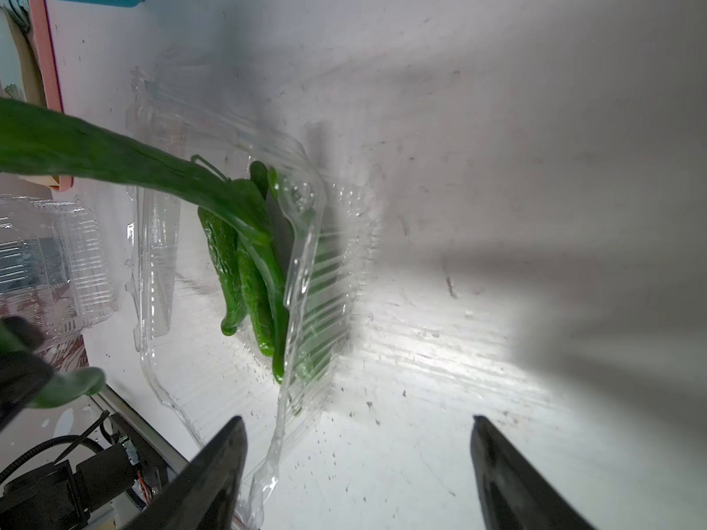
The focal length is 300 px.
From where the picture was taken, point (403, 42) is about 0.114 m away.
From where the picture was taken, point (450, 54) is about 0.105 m away.
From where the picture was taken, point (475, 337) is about 0.121 m away.
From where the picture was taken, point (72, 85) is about 0.384 m away.
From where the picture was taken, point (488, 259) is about 0.111 m away.
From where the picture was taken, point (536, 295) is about 0.105 m away.
